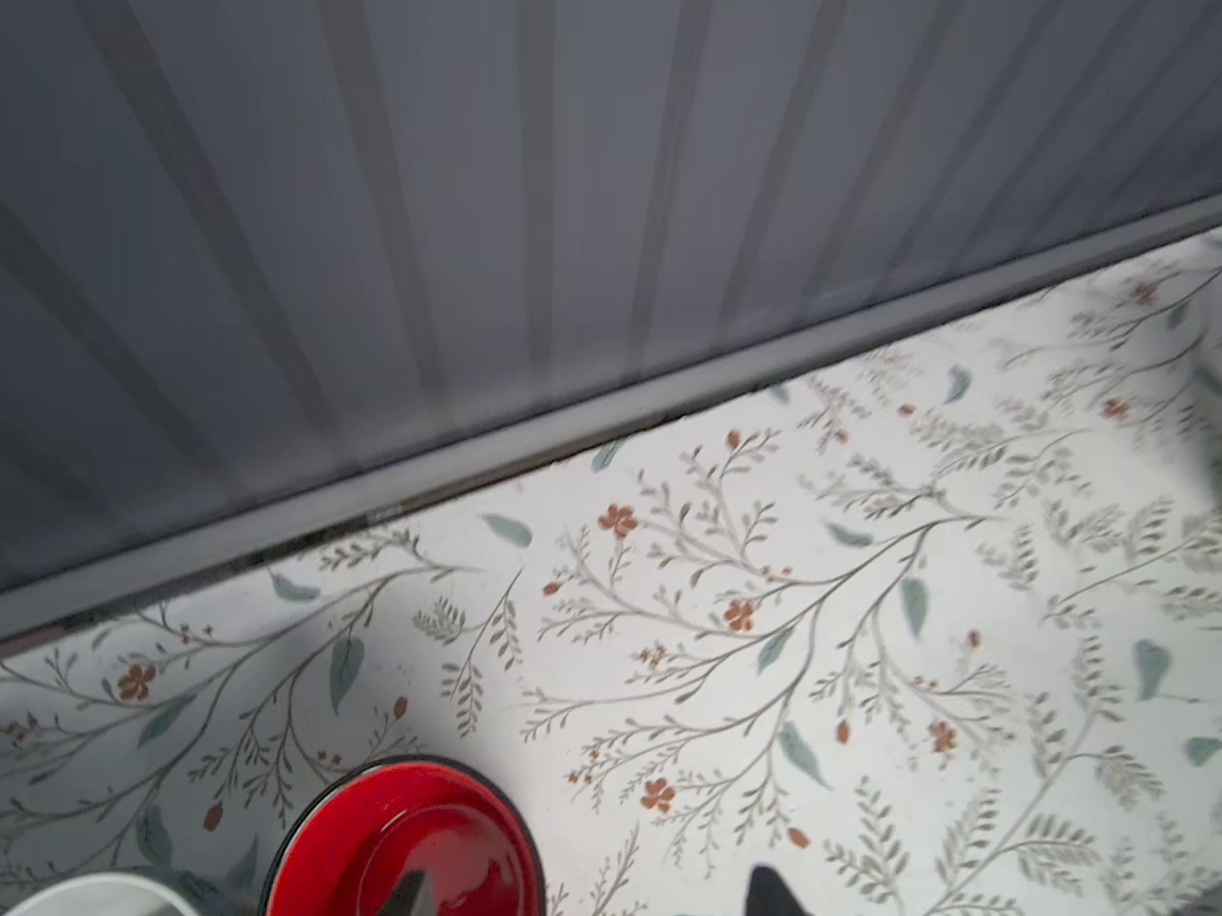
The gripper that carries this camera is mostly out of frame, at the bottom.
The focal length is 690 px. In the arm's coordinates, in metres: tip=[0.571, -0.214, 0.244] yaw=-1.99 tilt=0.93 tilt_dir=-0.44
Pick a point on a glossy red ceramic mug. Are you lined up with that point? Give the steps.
Glossy red ceramic mug: at (463, 848)
Spot straight below the gripper: (567, 892)
Gap right in the picture ≈ -0.042 m
Gap up in the picture ≈ 0.015 m
Picture right, in the arm's axes = (cos(yaw), sin(yaw)) = (cos(-1.99), sin(-1.99)) = (-0.407, -0.913)
Picture up, in the arm's axes = (-sin(yaw), cos(yaw)) = (0.913, -0.407)
Move = gap right * picture right + gap up * picture up = -0.042 * (-0.407, -0.913) + 0.015 * (0.913, -0.407) = (0.031, 0.032) m
Goal = tip + move = (0.571, -0.214) + (0.031, 0.032) = (0.602, -0.182) m
Distance to move = sqrt(0.031^2 + 0.032^2) = 0.045 m
Lined up (within 0.02 m)? 0.045 >= 0.02, so no
